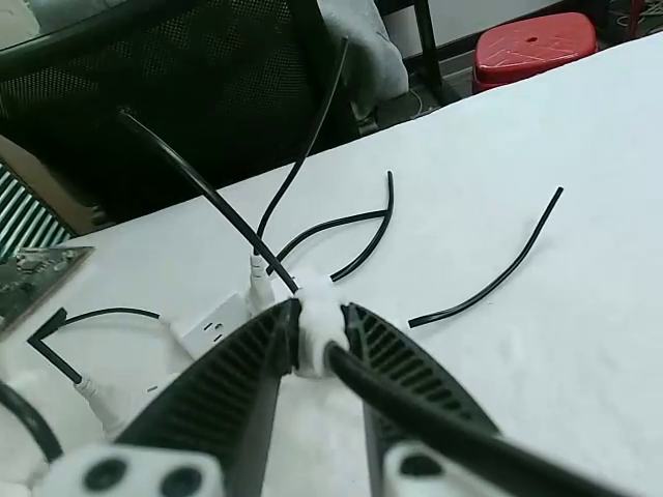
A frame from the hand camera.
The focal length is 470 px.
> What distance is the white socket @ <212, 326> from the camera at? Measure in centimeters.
29.8 cm
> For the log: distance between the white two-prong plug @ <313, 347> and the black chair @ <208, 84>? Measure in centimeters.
47.0 cm
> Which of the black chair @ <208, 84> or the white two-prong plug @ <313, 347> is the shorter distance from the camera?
the white two-prong plug
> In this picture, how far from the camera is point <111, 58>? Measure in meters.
0.468 m
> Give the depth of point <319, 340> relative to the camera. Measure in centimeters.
11.7 cm
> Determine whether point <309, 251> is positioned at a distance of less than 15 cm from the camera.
nope
